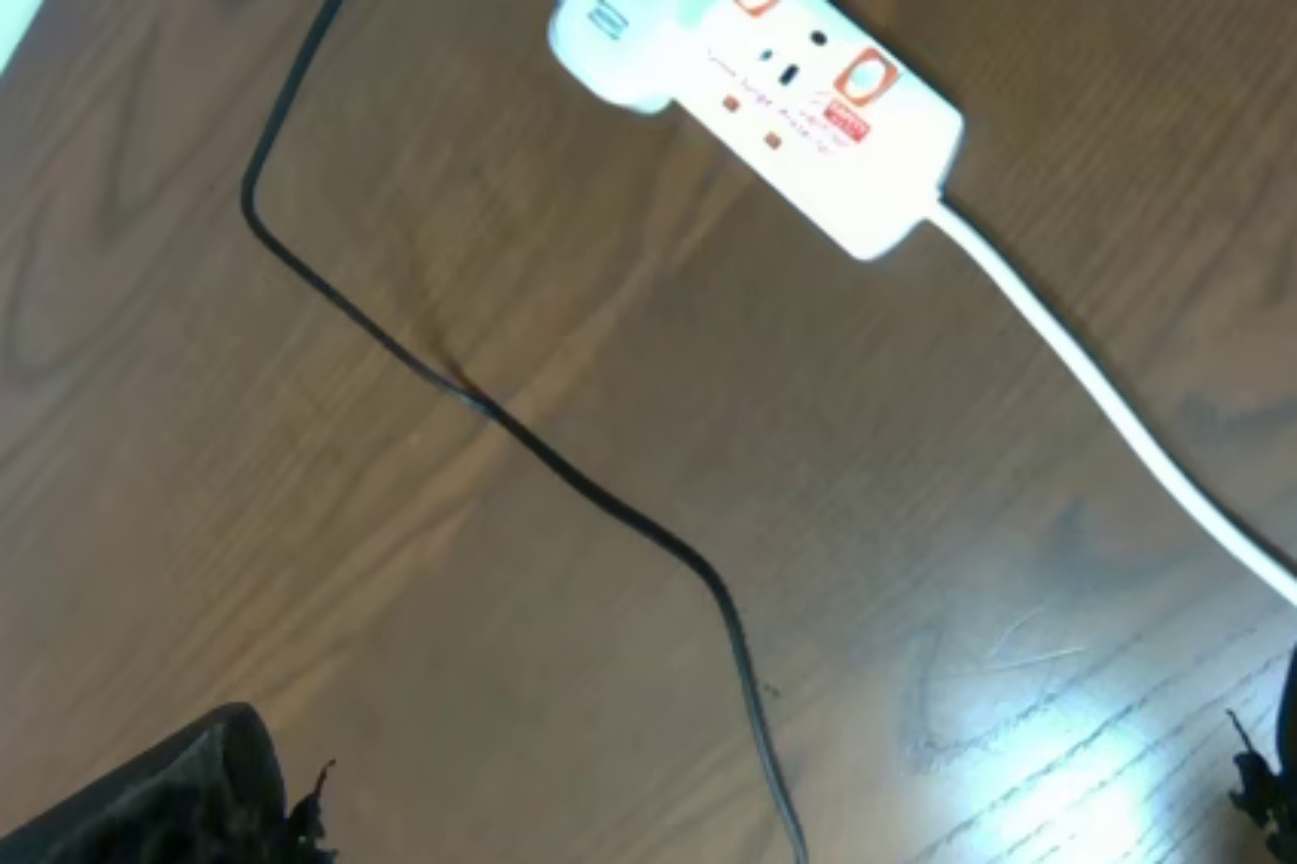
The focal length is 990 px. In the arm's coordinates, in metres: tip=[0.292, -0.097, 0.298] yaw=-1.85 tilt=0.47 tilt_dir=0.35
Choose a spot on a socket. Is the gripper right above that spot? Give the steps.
Socket: pixel (801, 93)
Going straight down, the gripper lands at: (971, 445)
Gap right in the image ≈ -0.063 m
Gap up in the image ≈ 0.134 m
Image right, in the arm's axes = (cos(yaw), sin(yaw)) = (cos(-1.85), sin(-1.85)) = (-0.276, -0.961)
Image up, in the arm's axes = (-sin(yaw), cos(yaw)) = (0.961, -0.276)
Move = gap right × image right + gap up × image up = -0.063 × (-0.276, -0.961) + 0.134 × (0.961, -0.276) = (0.146, 0.024) m
New position = tip + move = (0.292, -0.097) + (0.146, 0.024) = (0.438, -0.073) m
Distance to move = √(0.146² + 0.024²) = 0.148 m
Lined up (within 0.02 m)? 0.148 ≥ 0.02, so no
